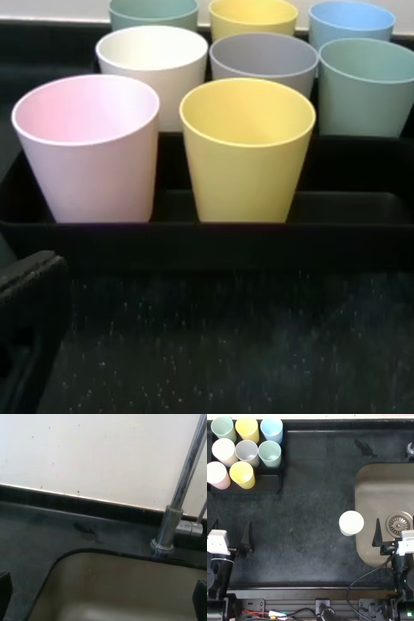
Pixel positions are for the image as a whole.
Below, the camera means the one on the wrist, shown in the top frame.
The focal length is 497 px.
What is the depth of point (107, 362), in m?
0.24
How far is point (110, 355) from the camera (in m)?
0.24
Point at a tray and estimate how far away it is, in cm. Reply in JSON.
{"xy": [258, 246], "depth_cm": 27.4}
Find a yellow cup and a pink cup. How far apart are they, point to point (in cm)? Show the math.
Yellow cup: pixel (246, 148), depth ≈ 24.1 cm
Pink cup: pixel (87, 147), depth ≈ 23.5 cm
Gap in the image plane ≈ 7.5 cm
Depth gap = 24.1 − 23.5 = 0.6 cm
Straight-line distance = √(gap in the image plane² + depth gap²) = √(7.5² + 0.6²) = 7.5 cm
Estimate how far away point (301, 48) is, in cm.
35.8
